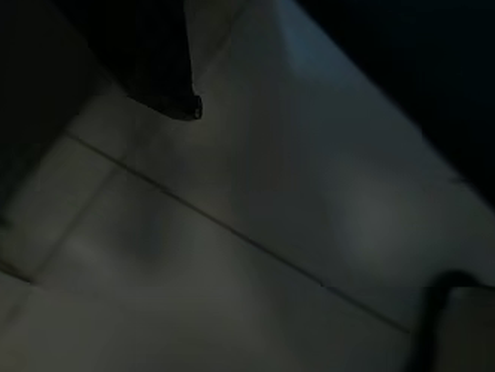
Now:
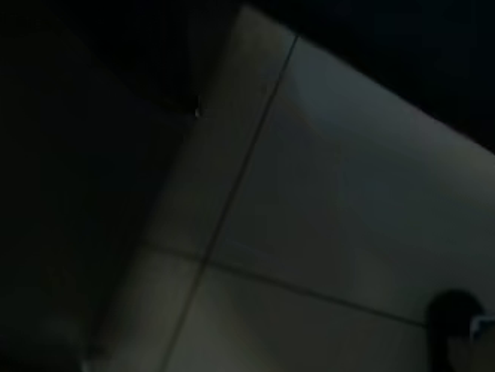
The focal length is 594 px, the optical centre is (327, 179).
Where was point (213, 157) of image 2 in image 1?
hidden
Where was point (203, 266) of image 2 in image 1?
[118, 168]
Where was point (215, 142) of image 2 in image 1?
hidden
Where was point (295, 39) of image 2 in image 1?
out of view
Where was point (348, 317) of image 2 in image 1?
[238, 248]
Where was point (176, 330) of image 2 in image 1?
[79, 220]
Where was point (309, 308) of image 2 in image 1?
[205, 231]
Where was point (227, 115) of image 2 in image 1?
hidden
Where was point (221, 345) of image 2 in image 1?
[116, 244]
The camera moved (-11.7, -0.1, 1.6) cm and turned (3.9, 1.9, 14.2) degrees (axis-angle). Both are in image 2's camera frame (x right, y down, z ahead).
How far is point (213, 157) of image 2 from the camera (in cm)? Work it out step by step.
Match in image 1: hidden, so can't triangulate
Depth by eye ≈ 68.1 cm
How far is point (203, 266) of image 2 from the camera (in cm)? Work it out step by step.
Match in image 1: (118, 168)
Lens distortion: small
Corrected for the turn = (118, 168) rotated by (-3.9, -1.9, -14.2) degrees = (104, 263)
Parallax in x = 104 - 203 = -99 px
Pixels from centre = 104 - 327 = -223 px
Depth = (focal length · move right - pixels from centre · move ahead) / parallax = (594 · (-11.7) - (-223) · 1.6) / (-99) = (-6949.8 - (-356.8)) / (-99) = -6593 / (-99) = 66.6 cm
